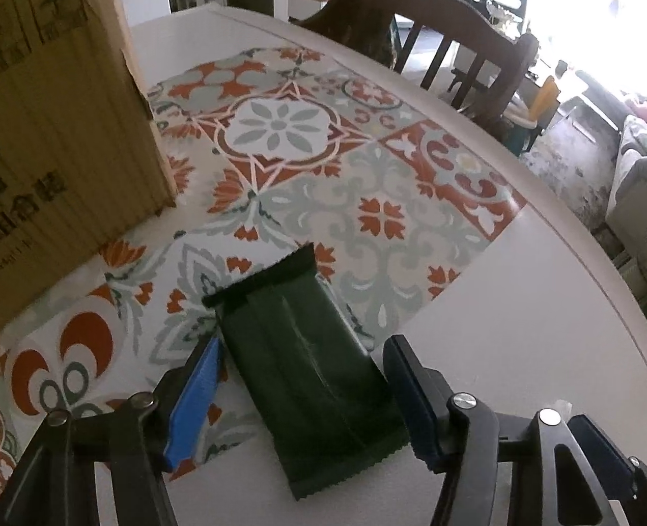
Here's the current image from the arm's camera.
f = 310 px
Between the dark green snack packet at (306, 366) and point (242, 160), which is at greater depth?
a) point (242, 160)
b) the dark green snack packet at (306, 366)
a)
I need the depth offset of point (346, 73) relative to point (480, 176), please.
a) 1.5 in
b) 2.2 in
b)
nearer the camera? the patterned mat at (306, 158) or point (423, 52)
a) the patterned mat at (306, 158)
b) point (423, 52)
a)
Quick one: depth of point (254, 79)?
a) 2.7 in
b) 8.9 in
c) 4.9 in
b)
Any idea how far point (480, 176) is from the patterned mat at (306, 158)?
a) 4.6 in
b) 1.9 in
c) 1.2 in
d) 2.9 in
a)
